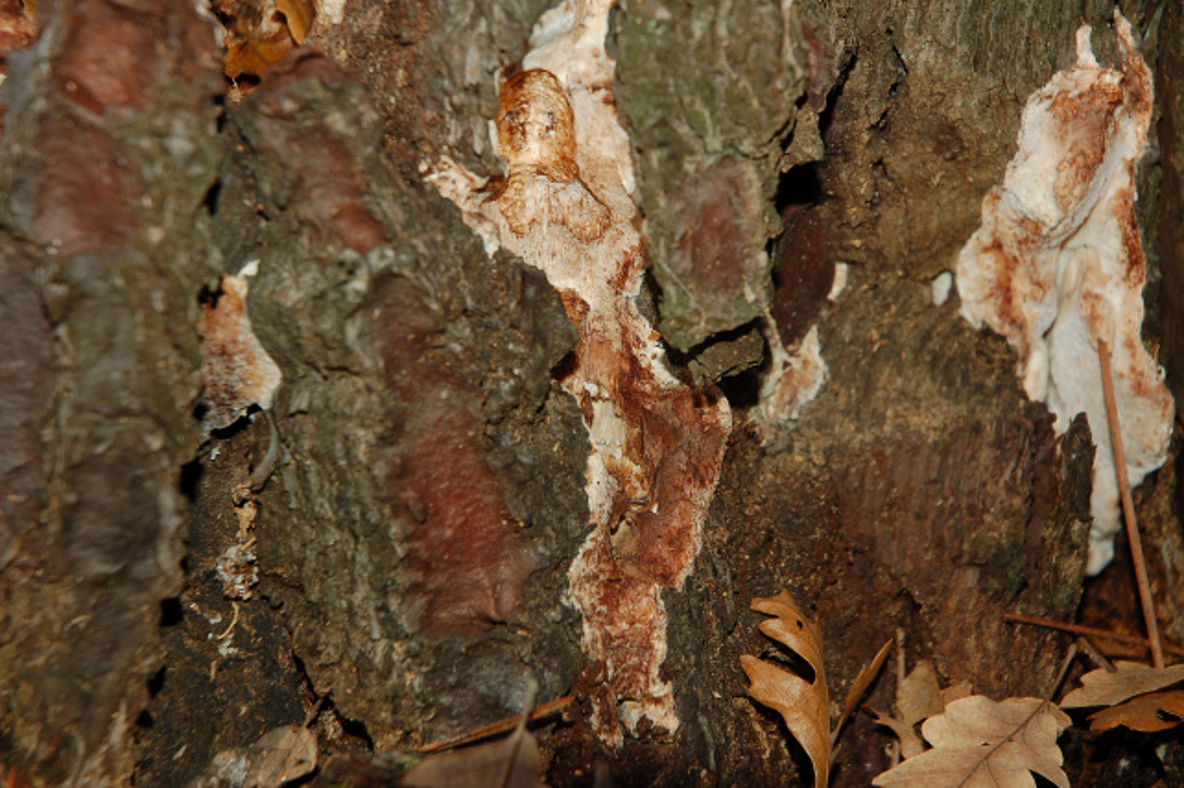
max-extent winner the twig seen at <1127, 502> vs the fungal crust seen at <1074, 266> = the fungal crust
gripper opening for the twig seen at <1127, 502> = 0.1 inches
gripper opening for the fungal crust seen at <1074, 266> = 2.0 inches
the twig seen at <1127, 502> camera range = 13.7 inches
the dried oak leaf seen at <913, 707> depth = 12.9 inches
point-to-point distance the dried oak leaf seen at <913, 707>–the fungal crust seen at <1074, 266> = 5.2 inches
